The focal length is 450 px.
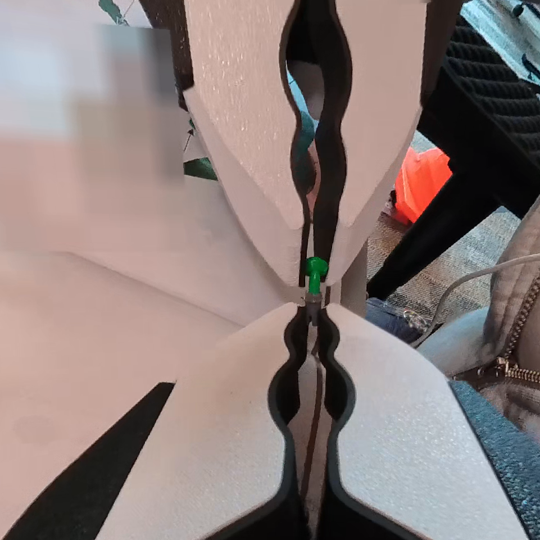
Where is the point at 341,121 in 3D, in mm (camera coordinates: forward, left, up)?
(124, -20, 37)

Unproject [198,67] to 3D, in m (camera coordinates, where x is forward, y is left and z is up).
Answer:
(0.114, 0.015, 0.045)

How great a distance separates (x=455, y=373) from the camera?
8.02 inches

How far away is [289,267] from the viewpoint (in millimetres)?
128

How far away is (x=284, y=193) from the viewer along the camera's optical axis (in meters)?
0.120

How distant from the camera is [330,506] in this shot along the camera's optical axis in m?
0.067

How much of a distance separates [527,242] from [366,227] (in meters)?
0.098

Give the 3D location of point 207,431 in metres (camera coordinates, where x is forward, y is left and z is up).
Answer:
(0.081, 0.011, -0.030)

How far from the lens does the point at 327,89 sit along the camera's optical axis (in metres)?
0.136

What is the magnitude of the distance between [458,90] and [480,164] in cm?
5.9

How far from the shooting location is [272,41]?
0.116 m

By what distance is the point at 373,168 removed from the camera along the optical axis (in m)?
0.127

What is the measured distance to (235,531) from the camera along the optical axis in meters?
0.062

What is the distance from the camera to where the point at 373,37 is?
0.406ft
